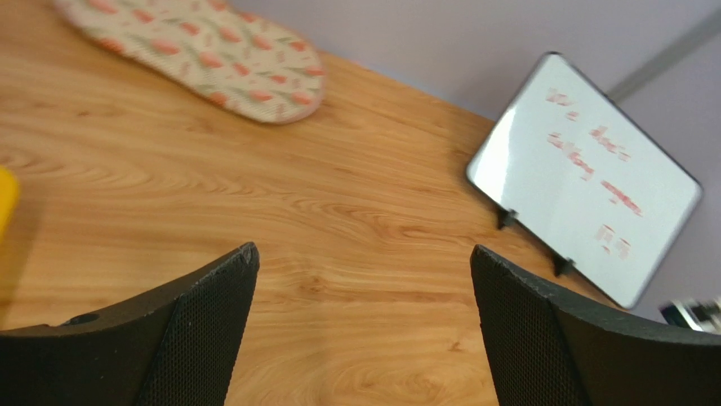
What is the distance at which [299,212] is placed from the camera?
42.9 cm

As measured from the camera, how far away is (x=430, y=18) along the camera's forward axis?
2.060ft

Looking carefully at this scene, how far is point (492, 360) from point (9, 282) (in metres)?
0.332

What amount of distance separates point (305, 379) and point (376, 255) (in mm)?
172

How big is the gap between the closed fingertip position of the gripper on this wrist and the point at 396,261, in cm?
32.7

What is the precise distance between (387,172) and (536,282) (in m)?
0.456

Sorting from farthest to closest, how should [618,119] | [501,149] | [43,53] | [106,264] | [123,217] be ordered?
1. [618,119]
2. [501,149]
3. [43,53]
4. [123,217]
5. [106,264]

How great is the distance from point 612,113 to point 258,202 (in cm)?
65.7

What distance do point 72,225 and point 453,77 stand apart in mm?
676

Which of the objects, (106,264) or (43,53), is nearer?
(106,264)

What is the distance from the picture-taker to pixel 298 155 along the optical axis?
47.7cm

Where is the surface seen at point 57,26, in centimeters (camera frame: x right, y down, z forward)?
(-33.2, -19.3, 38.9)

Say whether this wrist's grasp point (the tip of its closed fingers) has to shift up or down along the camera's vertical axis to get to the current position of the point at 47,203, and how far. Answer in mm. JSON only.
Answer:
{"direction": "up", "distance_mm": 22}

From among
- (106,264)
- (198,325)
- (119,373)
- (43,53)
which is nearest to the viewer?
(119,373)

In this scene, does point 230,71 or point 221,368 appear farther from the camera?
point 230,71

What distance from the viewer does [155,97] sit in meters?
0.407

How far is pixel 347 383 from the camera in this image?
35.5cm

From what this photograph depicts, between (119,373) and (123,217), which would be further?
(123,217)

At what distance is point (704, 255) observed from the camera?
700 mm

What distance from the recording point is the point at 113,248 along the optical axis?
1.013ft

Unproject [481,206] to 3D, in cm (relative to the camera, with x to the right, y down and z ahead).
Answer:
(20.4, 0.0, 64.2)

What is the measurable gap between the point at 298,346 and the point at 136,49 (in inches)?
14.28

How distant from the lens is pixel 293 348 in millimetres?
345

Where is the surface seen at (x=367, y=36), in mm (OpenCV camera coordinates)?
(3, -298, 637)

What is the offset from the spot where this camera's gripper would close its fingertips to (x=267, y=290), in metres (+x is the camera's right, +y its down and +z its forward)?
(-0.096, 0.063, 0.212)

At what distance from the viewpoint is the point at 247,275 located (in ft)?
0.447

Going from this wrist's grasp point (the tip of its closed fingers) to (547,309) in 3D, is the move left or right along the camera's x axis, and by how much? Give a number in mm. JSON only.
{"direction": "right", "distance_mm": 44}
